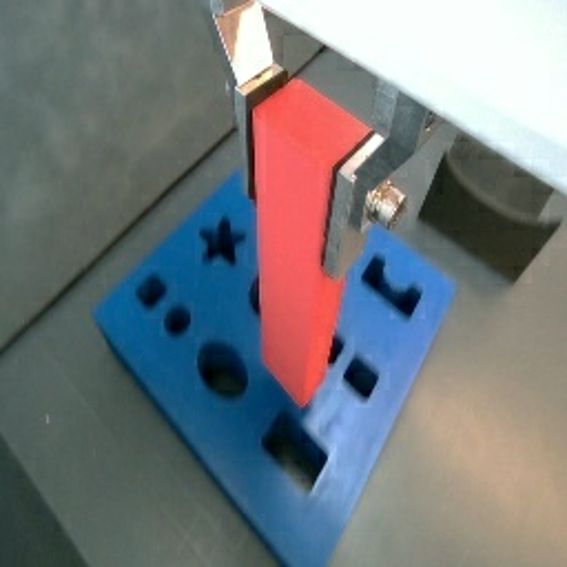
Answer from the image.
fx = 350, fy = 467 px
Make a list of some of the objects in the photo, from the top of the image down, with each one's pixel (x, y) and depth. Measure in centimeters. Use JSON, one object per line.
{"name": "dark gray curved block", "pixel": [477, 198], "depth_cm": 36.3}
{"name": "blue shape sorting board", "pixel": [184, 324], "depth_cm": 31.0}

